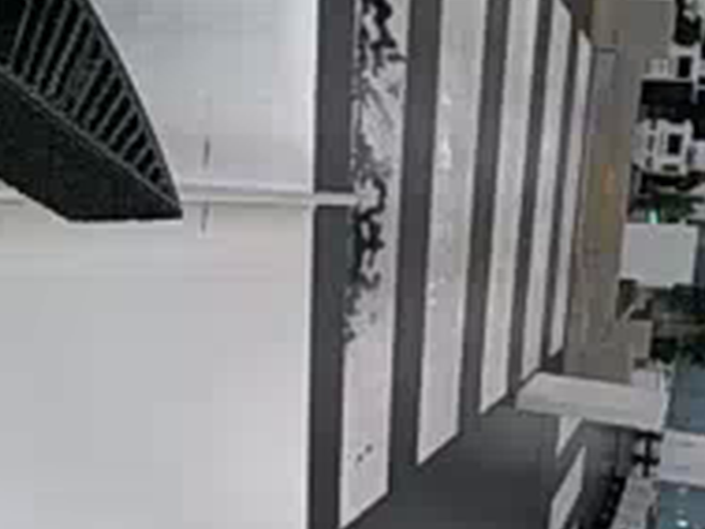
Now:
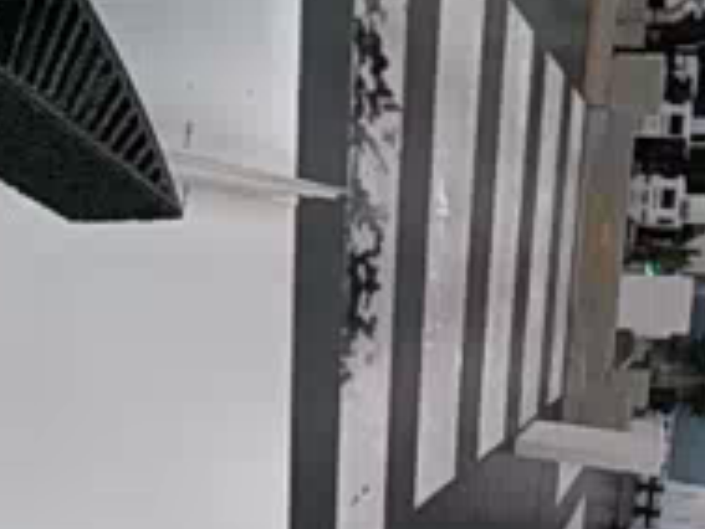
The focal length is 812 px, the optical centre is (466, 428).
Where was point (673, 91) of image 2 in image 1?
[682, 32]
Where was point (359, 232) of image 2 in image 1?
[363, 189]
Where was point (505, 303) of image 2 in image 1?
[508, 256]
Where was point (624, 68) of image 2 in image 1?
[632, 9]
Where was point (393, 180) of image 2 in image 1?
[397, 134]
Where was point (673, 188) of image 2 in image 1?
[679, 133]
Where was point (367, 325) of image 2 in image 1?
[370, 284]
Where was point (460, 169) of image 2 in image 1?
[465, 120]
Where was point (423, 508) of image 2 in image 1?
[425, 465]
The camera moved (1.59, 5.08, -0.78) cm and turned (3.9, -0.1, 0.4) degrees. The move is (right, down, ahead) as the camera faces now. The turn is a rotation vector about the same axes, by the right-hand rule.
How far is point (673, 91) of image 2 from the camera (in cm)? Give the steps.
Match in image 1: (682, 32)
Lens distortion: small
Corrected for the turn = (682, 32) rotated by (-3.9, 0.1, -0.4) degrees = (675, 97)
Disparity in y = 97 - 91 = 6 px, too small to triangulate
Depth ≈ 843.0 cm
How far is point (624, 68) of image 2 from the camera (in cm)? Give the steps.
Match in image 1: (632, 9)
Lens distortion: small
Corrected for the turn = (632, 9) rotated by (-3.9, 0.1, -0.4) degrees = (626, 75)
Disparity in y = 75 - 68 = 7 px, too small to triangulate
Depth ≈ 619.7 cm
